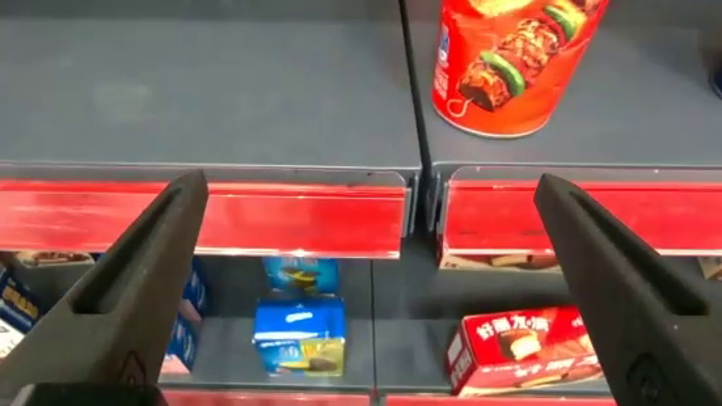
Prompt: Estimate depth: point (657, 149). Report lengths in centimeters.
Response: 22.0

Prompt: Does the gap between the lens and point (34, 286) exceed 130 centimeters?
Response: no

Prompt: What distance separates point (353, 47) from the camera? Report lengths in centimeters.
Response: 26.7

